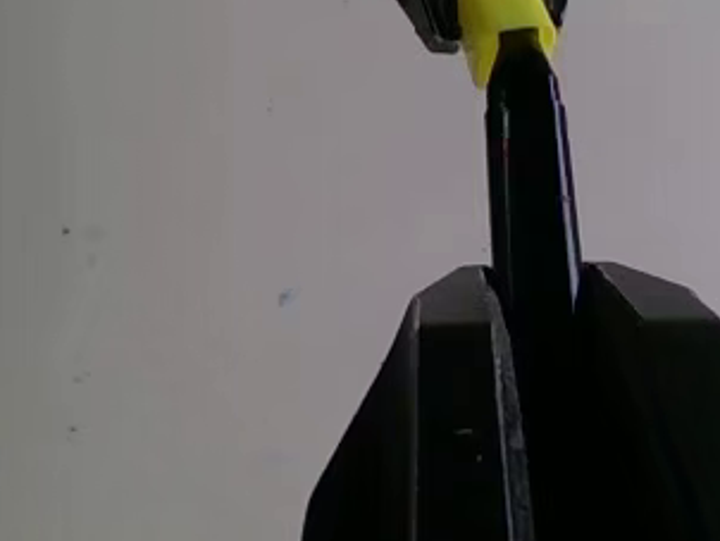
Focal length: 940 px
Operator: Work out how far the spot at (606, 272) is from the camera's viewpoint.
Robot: 3.6 inches
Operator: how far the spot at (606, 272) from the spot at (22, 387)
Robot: 5.7 inches
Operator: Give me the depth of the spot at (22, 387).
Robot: 7.8 inches
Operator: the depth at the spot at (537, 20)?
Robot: 4.4 inches
